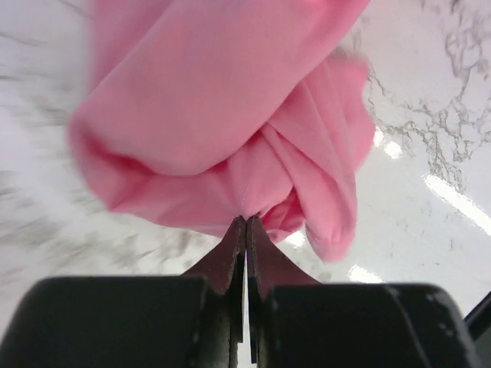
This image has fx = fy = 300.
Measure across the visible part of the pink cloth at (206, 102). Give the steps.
Physical span ≈ 20.4 cm
Opposite edges: (93, 80), (372, 135)
Span in pixels = √((372 - 93)² + (135 - 80)²) = 284 px
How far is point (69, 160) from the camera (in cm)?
22.8
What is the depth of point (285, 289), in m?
0.034
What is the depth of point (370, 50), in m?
0.226
